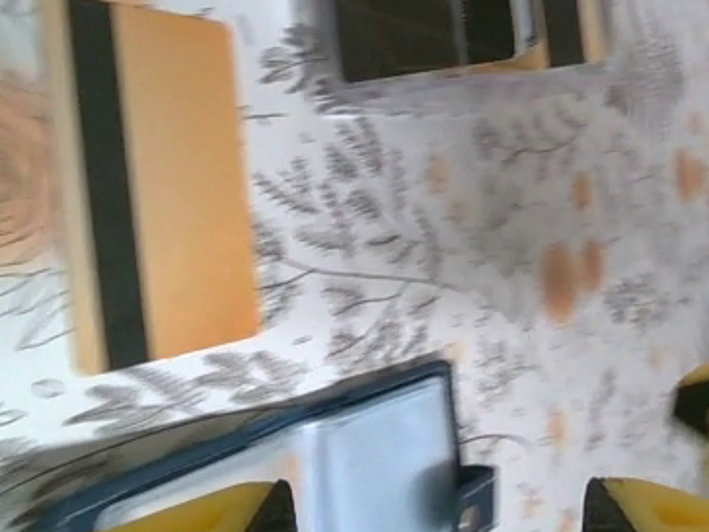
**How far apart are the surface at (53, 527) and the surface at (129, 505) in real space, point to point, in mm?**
17 millimeters

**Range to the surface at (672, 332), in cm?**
48.0 centimeters

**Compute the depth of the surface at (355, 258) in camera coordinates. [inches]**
9.7 inches

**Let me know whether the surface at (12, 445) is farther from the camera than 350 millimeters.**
no

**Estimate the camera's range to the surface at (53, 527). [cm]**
15.5 centimeters

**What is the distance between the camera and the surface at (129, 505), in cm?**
16.8 centimeters

